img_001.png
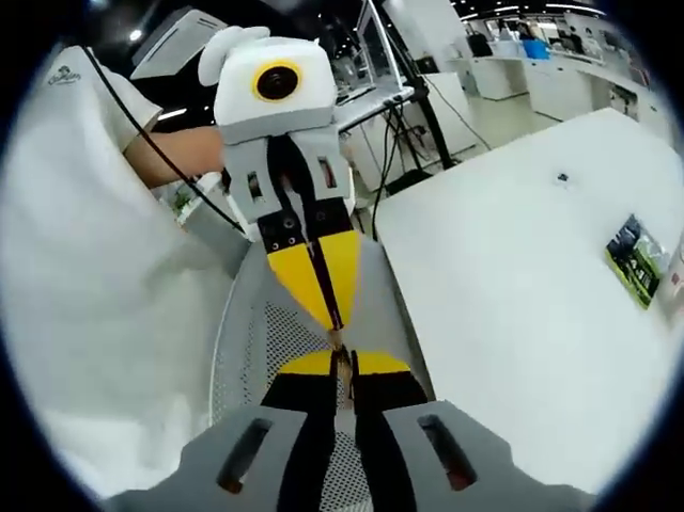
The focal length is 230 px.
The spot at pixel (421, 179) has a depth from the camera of 1601mm.
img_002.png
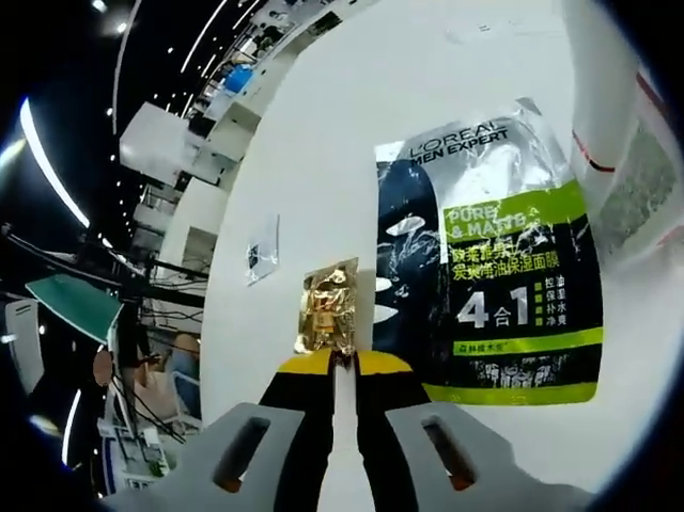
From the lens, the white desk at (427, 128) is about 135mm away.
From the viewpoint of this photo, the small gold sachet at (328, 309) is 147mm away.
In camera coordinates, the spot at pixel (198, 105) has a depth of 3380mm.
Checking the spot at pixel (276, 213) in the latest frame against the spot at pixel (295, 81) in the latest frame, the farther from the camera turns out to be the spot at pixel (295, 81) in the latest frame.
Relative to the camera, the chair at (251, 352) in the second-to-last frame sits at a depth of 158mm.
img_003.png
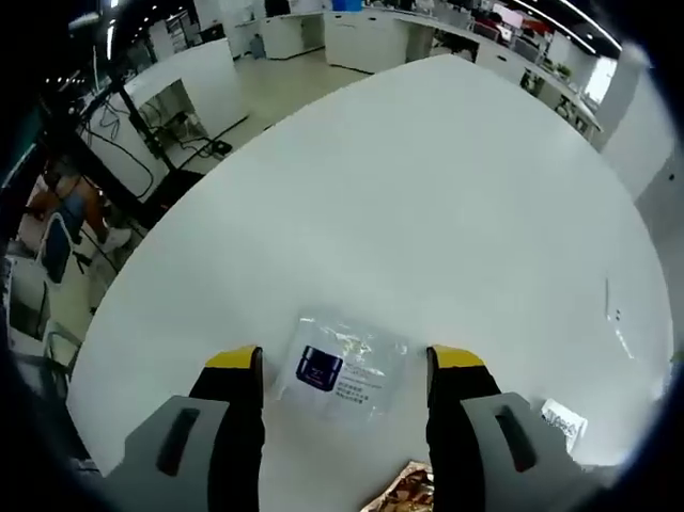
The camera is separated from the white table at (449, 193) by 175mm.
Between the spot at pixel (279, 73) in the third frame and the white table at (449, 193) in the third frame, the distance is 2836mm.
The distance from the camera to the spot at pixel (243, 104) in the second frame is 2107mm.
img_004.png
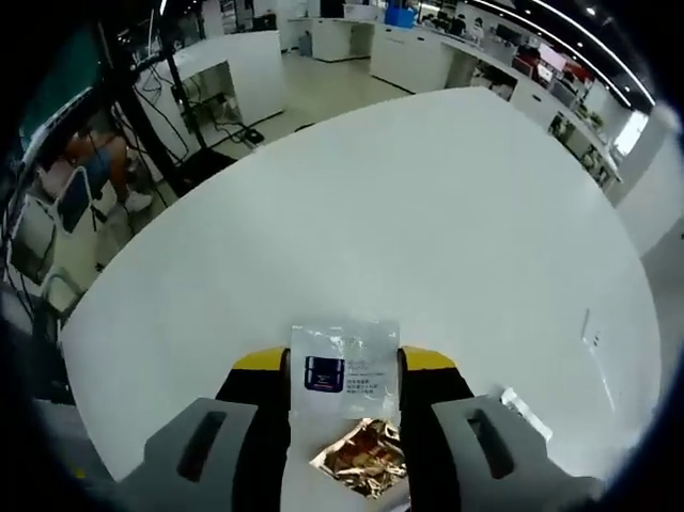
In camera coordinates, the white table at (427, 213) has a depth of 199mm.
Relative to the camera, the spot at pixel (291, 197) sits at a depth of 201mm.
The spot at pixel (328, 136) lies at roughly 249mm from the camera.
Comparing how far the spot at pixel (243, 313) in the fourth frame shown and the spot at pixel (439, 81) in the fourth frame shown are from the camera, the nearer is the spot at pixel (243, 313) in the fourth frame shown.
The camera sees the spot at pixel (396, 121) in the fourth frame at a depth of 276mm.
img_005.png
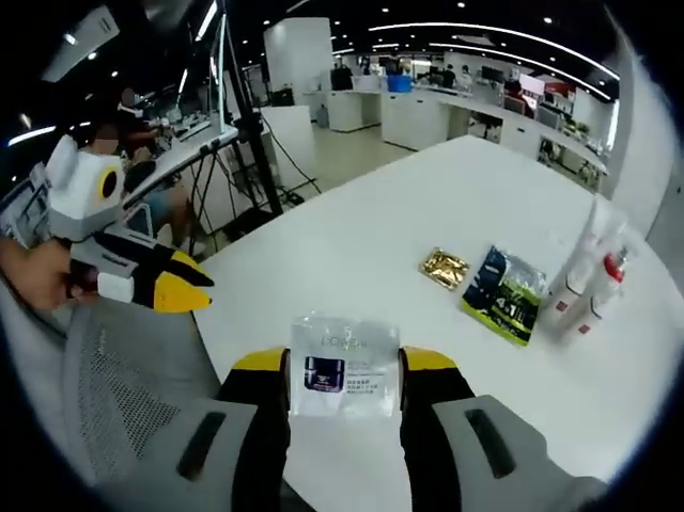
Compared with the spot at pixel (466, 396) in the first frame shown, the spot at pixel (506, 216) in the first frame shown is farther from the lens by 116mm.
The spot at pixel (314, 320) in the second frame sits 151mm from the camera.
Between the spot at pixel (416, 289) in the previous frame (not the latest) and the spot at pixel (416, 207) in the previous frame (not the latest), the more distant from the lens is the spot at pixel (416, 207) in the previous frame (not the latest).
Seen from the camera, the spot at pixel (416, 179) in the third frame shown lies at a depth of 181mm.
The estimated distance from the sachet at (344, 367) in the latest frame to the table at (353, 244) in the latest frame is 258mm.
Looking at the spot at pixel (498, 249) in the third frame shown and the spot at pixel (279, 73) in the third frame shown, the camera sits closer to the spot at pixel (498, 249) in the third frame shown.
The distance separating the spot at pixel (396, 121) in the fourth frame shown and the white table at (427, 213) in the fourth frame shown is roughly 169mm.
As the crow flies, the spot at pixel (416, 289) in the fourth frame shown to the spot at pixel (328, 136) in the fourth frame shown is 203mm.
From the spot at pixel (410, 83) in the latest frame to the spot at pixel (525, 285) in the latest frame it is 3087mm.
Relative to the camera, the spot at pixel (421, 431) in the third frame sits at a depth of 99mm.
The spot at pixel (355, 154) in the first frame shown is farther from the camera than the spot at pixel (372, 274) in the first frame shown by 1404mm.
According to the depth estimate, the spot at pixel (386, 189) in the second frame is 142mm from the camera.
